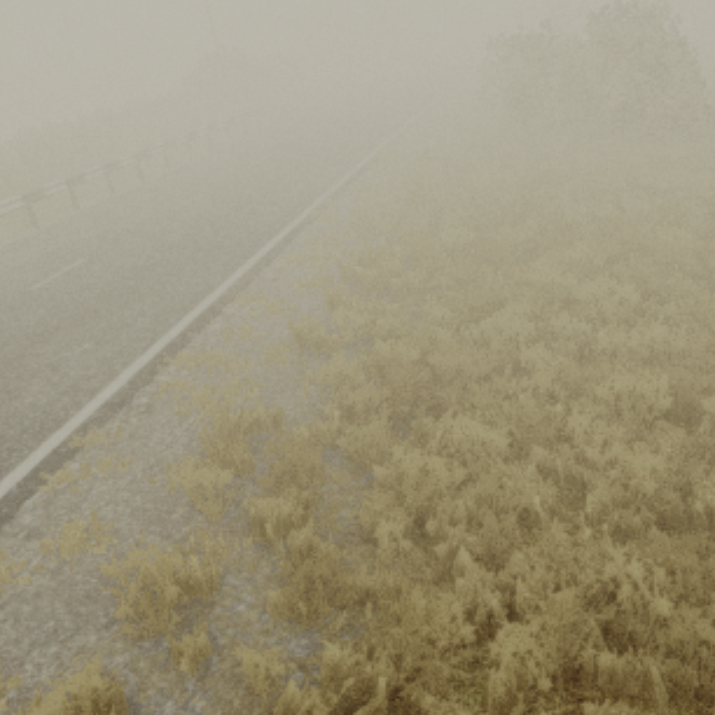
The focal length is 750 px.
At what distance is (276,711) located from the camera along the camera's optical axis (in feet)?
14.0

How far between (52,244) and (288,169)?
7658 mm

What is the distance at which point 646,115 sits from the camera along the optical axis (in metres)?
19.8

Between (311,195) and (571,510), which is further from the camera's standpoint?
(311,195)

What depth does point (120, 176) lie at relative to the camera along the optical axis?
27.1 m

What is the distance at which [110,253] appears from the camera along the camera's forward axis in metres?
15.0

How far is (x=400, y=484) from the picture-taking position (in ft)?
20.9

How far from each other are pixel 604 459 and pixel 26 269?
12388 millimetres

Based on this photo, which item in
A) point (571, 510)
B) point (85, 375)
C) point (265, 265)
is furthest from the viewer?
point (265, 265)

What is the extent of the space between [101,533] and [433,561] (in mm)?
2802

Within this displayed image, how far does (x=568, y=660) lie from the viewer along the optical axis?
4590mm

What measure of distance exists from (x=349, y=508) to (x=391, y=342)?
7.86 feet

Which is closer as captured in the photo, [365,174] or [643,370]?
[643,370]

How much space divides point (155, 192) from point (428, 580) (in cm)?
1800

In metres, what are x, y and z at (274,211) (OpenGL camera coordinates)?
(-1.85, 3.27, -17.05)

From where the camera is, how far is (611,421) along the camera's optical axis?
6825mm

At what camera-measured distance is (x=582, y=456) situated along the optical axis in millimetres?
6440

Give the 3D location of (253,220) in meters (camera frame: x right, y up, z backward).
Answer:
(-2.23, 2.93, -16.37)

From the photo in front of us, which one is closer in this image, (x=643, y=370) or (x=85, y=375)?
(x=643, y=370)

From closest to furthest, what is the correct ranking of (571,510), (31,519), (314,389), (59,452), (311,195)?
1. (571,510)
2. (31,519)
3. (59,452)
4. (314,389)
5. (311,195)

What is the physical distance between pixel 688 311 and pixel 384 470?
451cm
